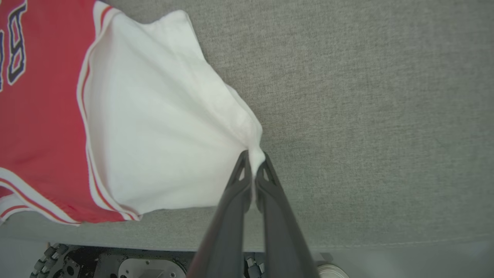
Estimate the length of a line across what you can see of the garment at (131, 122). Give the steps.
Physical span ≈ 15.3 cm
Edges: (131, 20), (131, 219)
Apparent span = 219 - 20 = 199 px
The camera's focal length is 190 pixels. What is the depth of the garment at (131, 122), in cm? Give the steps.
Distance = focal length · physical span / apparent span = 190 · 15.3 / 199 = 14.6 cm
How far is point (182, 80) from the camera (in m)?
0.127
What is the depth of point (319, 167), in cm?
12.8
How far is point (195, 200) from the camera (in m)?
0.146
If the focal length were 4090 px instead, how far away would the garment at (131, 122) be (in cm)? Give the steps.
Distance = focal length · physical span / apparent span = 4090 · 15.3 / 199 = 314.5 cm
